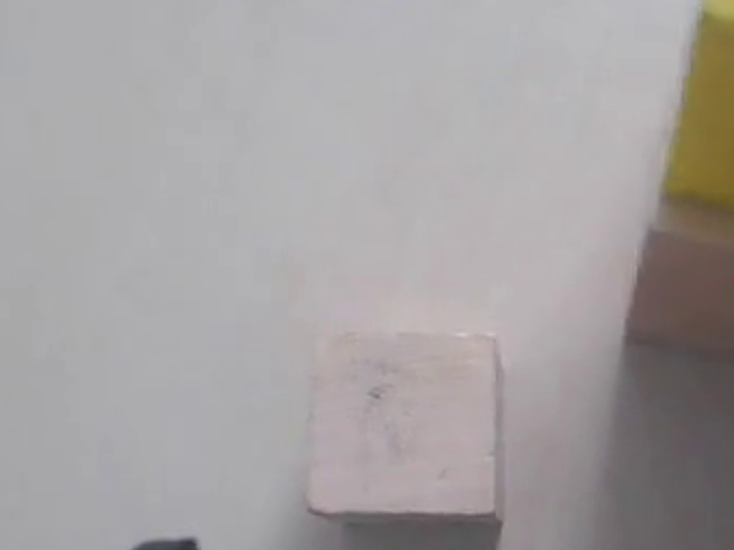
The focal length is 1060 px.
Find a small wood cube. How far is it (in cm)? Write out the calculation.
Location: (403, 421)
Edges: (312, 427), (499, 427)
Size in pixels = 499 - 312 = 187 px
Actual size ≈ 4.0 cm
Depth = focal length × actual size / size in pixels = 1060 × 4.0 / 187 = 22.7 cm
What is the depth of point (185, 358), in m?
0.276
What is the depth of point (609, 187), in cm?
27.7
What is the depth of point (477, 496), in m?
0.221
